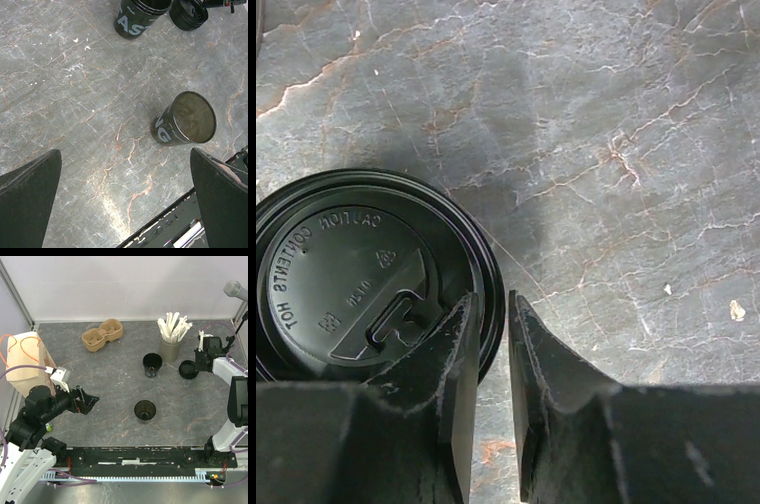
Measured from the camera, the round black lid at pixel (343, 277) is 16 cm away.
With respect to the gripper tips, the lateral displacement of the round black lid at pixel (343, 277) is 5 cm to the left.
